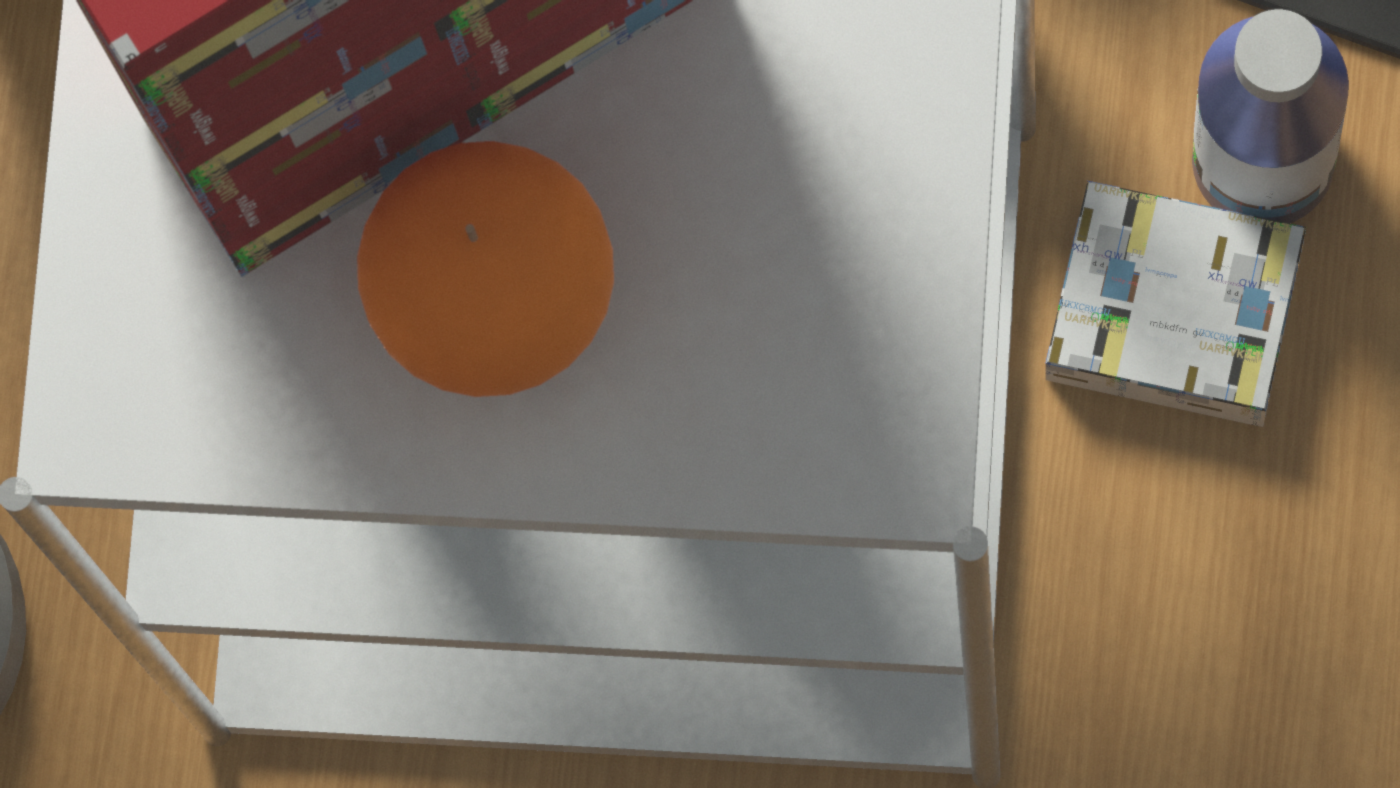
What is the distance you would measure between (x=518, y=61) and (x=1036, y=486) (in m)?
0.468

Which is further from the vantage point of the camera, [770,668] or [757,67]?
[770,668]

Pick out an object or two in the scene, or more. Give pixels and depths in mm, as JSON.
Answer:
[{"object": "box", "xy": [1175, 303], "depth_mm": 1985}]

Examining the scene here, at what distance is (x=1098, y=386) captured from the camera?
78.66 inches

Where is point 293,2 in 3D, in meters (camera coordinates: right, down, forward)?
(-0.108, -0.104, 1.440)

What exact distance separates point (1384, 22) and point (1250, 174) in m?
0.111

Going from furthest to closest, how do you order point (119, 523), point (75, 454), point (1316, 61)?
point (119, 523), point (1316, 61), point (75, 454)

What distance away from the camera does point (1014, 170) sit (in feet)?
6.608

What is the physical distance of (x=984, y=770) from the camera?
193.5cm

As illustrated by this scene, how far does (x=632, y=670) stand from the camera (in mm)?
1978

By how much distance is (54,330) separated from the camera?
1.618m

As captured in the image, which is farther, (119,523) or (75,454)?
(119,523)

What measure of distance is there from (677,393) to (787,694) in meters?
0.389

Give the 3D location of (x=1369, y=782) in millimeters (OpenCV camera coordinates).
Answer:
(243, 141, 1966)

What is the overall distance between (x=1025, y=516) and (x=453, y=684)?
22.0 centimetres

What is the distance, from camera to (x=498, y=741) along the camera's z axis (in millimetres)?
1975

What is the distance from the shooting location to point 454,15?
59.86 inches

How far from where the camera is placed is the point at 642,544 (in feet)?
5.873
